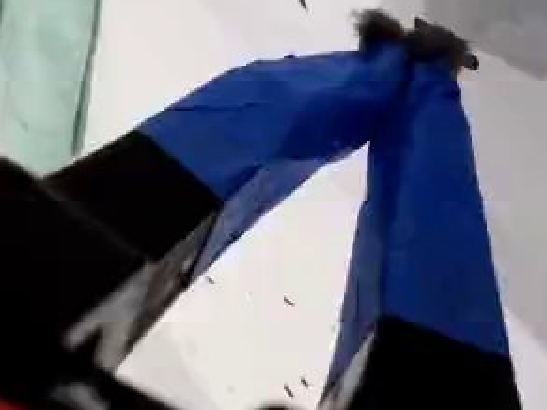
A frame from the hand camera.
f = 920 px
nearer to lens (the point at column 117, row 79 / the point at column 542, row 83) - The point at column 542, row 83.
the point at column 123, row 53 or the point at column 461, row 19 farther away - The point at column 123, row 53.
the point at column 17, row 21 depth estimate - 30.2 cm.
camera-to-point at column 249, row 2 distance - 21.5 cm.
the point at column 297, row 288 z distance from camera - 23.5 cm.
